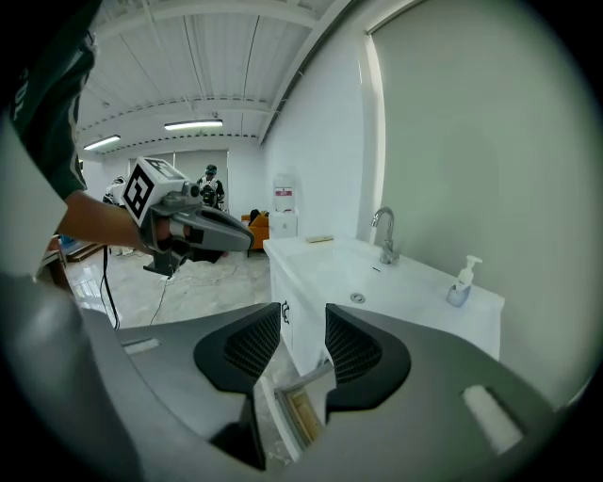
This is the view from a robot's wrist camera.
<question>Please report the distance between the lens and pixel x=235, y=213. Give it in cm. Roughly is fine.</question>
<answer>435</answer>
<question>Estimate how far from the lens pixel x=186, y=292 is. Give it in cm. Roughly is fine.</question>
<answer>136</answer>
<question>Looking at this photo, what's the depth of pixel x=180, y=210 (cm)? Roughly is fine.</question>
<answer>15</answer>
